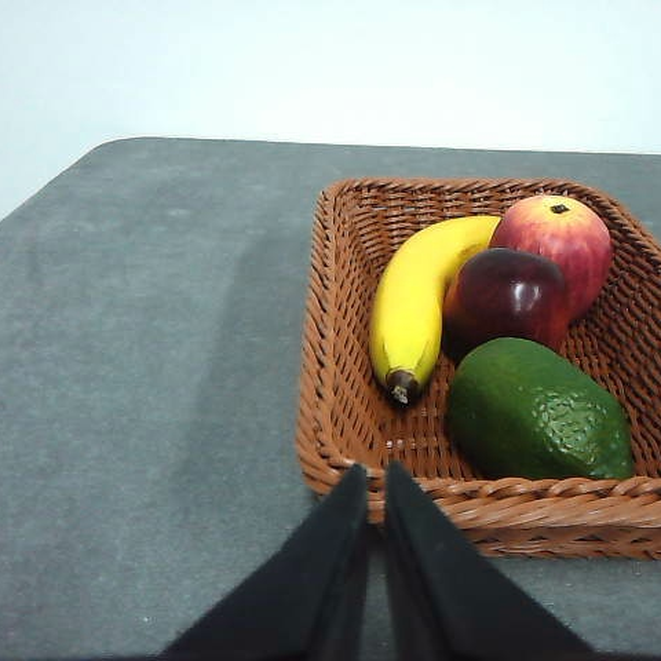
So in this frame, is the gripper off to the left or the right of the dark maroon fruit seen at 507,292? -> left
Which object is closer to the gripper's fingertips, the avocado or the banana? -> the avocado
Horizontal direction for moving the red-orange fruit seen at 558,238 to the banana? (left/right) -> left
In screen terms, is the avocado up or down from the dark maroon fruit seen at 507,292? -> down
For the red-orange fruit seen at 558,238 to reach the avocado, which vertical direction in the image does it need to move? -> down
